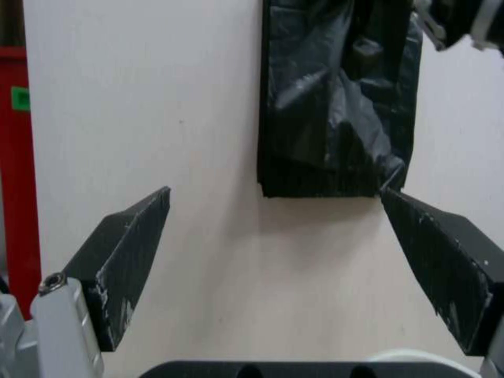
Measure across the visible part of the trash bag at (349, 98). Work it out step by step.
Physical size ≈ 30.9 cm
Endpoints: (261, 95), (416, 101)
Size in pixels = √((416 - 261)² + (101 - 95)²) = 155 px
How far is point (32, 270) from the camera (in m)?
0.642
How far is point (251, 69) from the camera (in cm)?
50.3
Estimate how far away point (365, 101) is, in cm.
47.9
